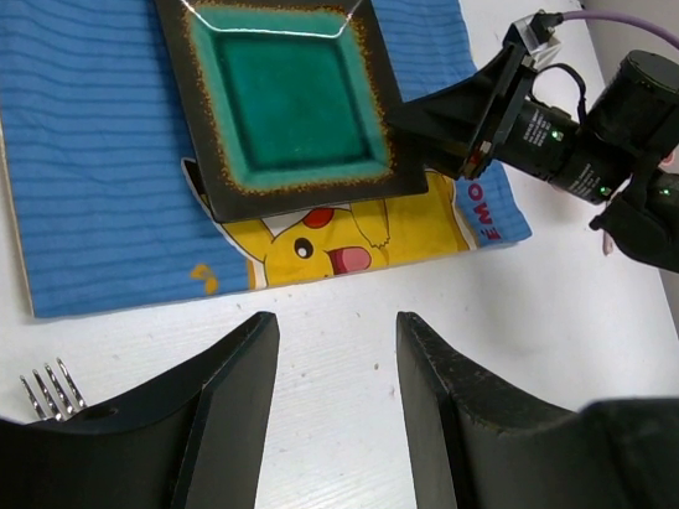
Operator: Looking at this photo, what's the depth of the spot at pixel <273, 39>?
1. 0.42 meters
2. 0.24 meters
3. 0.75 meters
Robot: 1. 0.42 meters
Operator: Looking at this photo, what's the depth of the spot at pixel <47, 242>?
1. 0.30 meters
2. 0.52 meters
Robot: 1. 0.30 meters
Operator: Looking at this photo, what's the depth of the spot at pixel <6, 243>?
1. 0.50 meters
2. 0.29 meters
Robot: 2. 0.29 meters
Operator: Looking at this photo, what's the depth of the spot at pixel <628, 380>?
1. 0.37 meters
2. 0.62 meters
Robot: 2. 0.62 meters
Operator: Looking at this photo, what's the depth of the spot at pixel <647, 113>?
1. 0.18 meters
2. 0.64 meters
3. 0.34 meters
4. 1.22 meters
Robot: 3. 0.34 meters
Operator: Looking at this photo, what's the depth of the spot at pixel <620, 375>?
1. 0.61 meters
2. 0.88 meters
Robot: 1. 0.61 meters
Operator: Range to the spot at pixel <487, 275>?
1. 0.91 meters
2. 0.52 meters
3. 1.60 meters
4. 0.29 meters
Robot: 2. 0.52 meters
